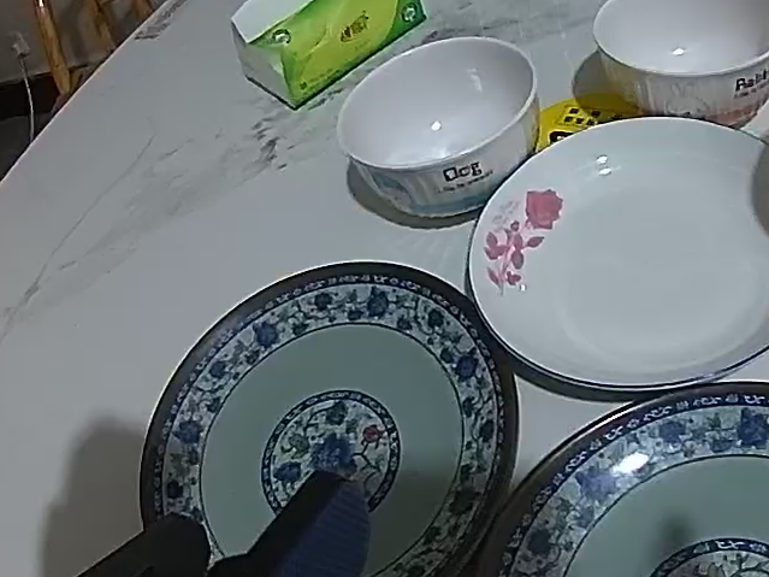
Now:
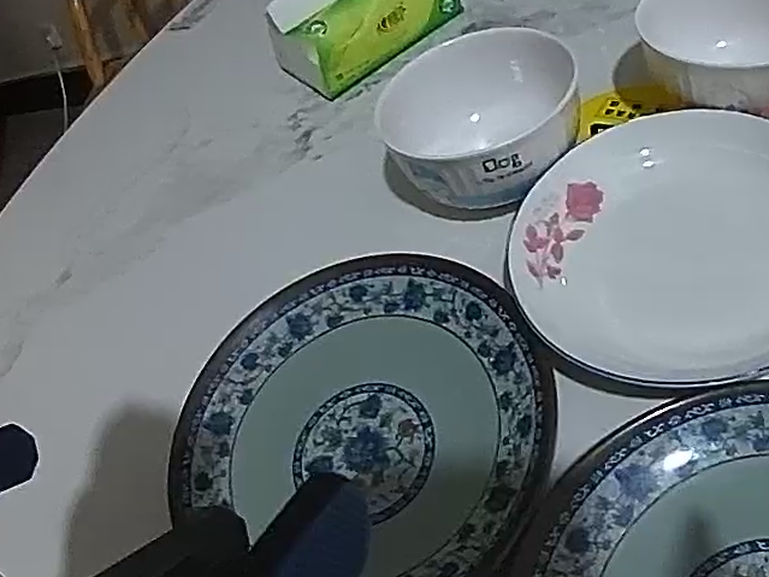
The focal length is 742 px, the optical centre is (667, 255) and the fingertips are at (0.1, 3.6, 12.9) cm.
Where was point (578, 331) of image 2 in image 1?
[538, 337]
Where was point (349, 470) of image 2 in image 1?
[316, 476]
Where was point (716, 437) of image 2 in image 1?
[674, 439]
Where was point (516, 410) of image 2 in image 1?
[478, 415]
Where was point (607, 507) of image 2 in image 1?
[568, 509]
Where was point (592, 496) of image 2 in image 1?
[553, 499]
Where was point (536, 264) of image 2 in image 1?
[496, 271]
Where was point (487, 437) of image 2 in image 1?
[451, 442]
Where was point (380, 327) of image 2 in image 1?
[345, 334]
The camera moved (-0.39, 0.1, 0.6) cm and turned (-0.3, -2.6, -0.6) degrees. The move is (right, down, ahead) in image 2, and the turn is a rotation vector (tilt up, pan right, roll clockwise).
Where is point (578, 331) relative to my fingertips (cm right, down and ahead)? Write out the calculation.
Same point in image 1: (538, 337)
Lens distortion: small
Corrected for the turn = (538, 337) rotated by (0.3, 2.6, 0.6) degrees = (572, 331)
Disparity in x = 572 − 578 = -6 px, too small to triangulate
Depth by eye ≈ 33.2 cm
Right of the camera = (x − centre x) × depth ÷ focal length = (578 − 667) × 33.2 ÷ 742 = -4.0 cm
Down from the camera = (y − centre y) × depth ÷ focal length = (331 − 255) × 33.2 ÷ 742 = 3.4 cm
Offset = (right, down, depth) − fingertips = (-4.0, 3.4, 33.2) − (0.1, 3.6, 12.9) = (-4.1, -0.2, 20.3) cm
If I closed now, would that point be between the fingertips? no
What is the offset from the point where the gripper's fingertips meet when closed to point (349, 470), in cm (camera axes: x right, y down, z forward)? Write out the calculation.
Same point in image 1: (316, 476)
Lens distortion: too large to triangulate
Depth by eye ≈ 29.5 cm
Right of the camera ≈ -14.0 cm
Down from the camera ≈ 9.4 cm
Offset = (right, down, depth) − fingertips = (-14.0, 9.4, 29.5) − (0.1, 3.6, 12.9) = (-14.1, 5.8, 16.6) cm
If I closed now, would that point be between the fingertips? no
